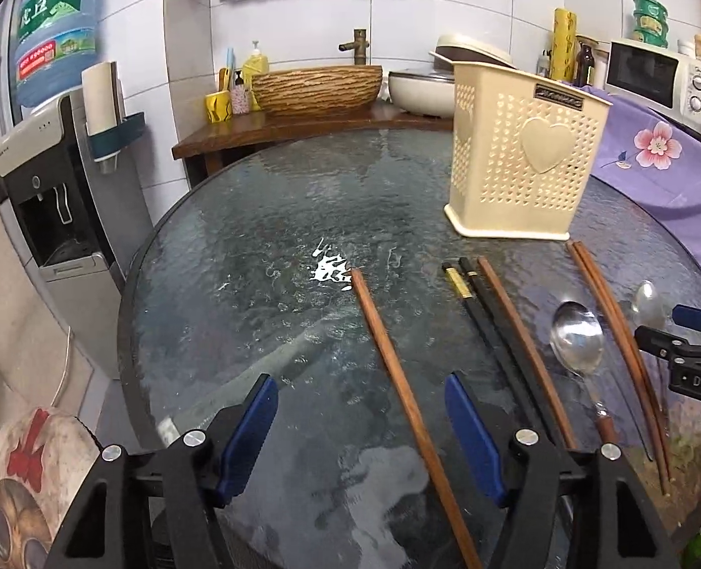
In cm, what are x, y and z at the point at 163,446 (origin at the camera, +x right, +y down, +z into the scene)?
(-10.2, 8.6, 12.8)

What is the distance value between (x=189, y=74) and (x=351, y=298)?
973 mm

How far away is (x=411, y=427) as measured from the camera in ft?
0.45

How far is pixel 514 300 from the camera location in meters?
0.21

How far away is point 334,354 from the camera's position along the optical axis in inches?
6.98

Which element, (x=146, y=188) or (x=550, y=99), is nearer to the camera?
(x=550, y=99)

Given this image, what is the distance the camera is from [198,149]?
0.69m

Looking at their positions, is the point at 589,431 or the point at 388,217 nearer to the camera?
the point at 589,431

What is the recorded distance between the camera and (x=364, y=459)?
0.13 m

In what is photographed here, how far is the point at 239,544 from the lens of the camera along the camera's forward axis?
93mm

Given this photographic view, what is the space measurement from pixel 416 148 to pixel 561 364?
455 mm

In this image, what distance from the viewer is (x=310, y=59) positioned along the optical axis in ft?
3.04

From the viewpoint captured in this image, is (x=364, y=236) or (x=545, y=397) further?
(x=364, y=236)

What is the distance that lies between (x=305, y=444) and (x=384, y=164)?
0.40m

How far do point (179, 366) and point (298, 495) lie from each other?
110mm

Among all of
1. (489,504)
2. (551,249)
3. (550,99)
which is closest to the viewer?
(489,504)

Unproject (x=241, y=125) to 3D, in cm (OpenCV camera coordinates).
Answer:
(-31.5, -45.6, 76.4)

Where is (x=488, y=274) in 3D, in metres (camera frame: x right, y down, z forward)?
(0.104, -0.008, 0.219)

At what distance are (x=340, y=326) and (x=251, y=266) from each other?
10.0 centimetres

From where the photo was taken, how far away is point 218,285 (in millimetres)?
229

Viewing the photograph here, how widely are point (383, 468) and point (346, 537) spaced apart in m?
0.04

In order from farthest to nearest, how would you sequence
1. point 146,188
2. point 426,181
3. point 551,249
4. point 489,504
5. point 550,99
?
point 146,188, point 426,181, point 551,249, point 550,99, point 489,504

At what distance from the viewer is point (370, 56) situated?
94.3 centimetres
